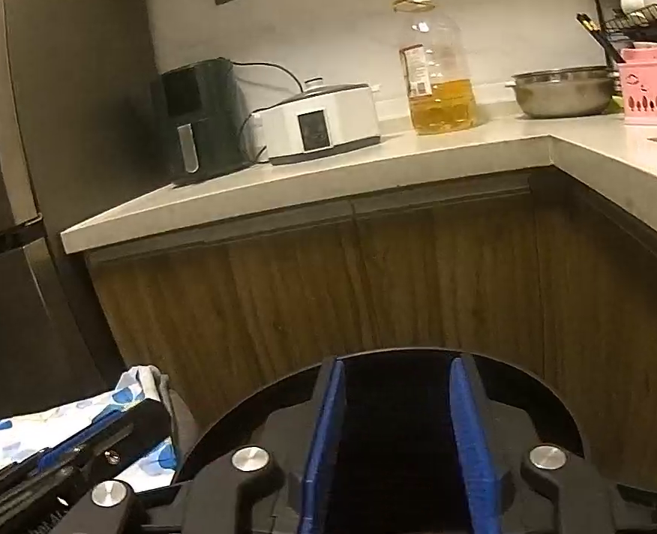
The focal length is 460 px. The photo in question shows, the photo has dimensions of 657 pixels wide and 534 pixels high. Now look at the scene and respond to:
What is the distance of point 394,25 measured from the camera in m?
1.11

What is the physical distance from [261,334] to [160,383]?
0.38 meters

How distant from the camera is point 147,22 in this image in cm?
120.8

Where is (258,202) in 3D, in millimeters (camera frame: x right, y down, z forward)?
(-118, -106, 768)

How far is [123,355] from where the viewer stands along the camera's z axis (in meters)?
0.98

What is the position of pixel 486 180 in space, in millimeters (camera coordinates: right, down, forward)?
(246, -137, 692)

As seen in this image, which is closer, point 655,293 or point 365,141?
point 655,293

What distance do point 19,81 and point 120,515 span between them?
1.02m

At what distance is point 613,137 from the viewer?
1.695 feet

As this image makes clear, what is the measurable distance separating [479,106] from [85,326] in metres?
1.11

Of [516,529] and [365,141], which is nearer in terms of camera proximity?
[516,529]

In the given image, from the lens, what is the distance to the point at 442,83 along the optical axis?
37.03 inches

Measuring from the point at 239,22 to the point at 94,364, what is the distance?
0.98 metres

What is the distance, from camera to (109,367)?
96.6cm

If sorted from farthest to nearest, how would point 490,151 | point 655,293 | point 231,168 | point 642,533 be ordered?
point 231,168 → point 490,151 → point 655,293 → point 642,533

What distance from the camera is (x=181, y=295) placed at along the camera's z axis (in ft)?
2.90

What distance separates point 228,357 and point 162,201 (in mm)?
335

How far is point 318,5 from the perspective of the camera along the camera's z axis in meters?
1.14

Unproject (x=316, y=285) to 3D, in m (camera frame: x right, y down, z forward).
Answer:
(-0.022, 0.032, 0.812)

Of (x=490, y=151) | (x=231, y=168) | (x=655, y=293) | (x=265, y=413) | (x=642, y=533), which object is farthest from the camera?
(x=231, y=168)

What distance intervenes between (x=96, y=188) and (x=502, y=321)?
93.6 cm

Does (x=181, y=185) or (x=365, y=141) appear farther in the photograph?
(x=181, y=185)

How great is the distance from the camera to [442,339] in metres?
0.80
